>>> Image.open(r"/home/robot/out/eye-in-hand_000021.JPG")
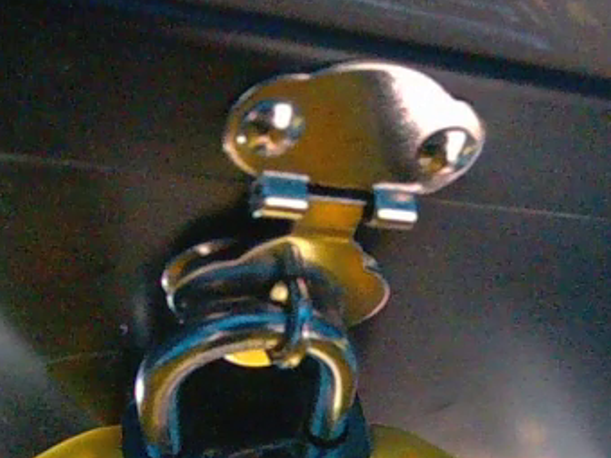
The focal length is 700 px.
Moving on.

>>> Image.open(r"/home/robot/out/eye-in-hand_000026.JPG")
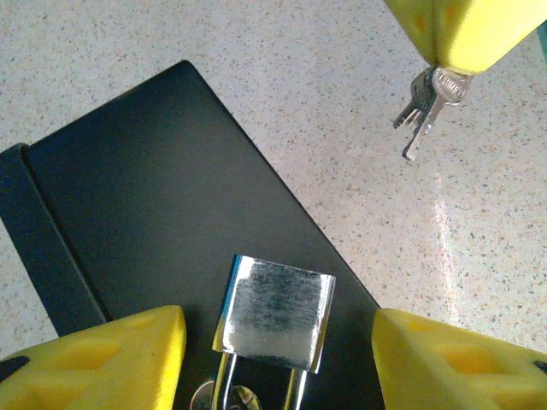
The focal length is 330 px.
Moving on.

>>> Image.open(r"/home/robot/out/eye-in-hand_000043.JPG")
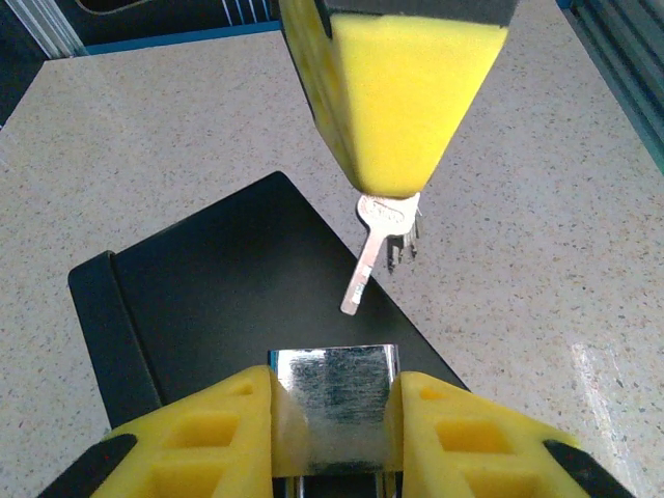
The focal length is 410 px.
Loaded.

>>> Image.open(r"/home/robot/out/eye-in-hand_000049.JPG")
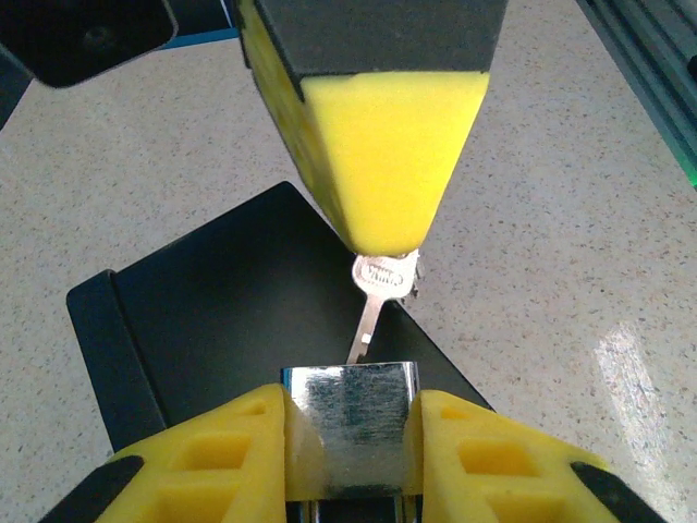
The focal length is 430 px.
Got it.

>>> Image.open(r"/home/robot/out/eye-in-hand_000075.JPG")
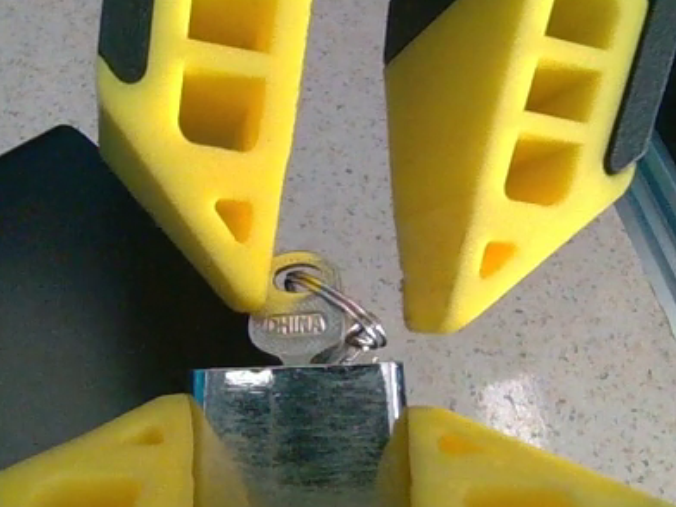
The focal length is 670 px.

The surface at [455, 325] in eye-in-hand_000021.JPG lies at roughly 93 mm from the camera.
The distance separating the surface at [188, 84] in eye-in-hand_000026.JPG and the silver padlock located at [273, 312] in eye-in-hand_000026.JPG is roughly 91 mm.
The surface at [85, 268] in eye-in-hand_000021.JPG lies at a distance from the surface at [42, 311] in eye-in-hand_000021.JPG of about 8 mm.
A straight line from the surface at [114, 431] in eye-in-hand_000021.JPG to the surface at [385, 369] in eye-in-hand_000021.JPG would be 37 mm long.
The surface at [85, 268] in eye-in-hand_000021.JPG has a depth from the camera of 70 mm.
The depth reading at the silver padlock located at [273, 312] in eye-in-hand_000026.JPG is 83 mm.
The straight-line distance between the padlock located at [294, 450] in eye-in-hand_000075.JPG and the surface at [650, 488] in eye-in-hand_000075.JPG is 274 mm.
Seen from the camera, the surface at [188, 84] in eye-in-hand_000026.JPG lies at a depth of 127 mm.
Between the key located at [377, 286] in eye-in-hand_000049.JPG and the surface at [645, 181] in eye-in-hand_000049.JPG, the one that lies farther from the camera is the surface at [645, 181] in eye-in-hand_000049.JPG.
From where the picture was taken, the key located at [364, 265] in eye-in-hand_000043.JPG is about 95 mm away.
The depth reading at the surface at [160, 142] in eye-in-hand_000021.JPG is 61 mm.
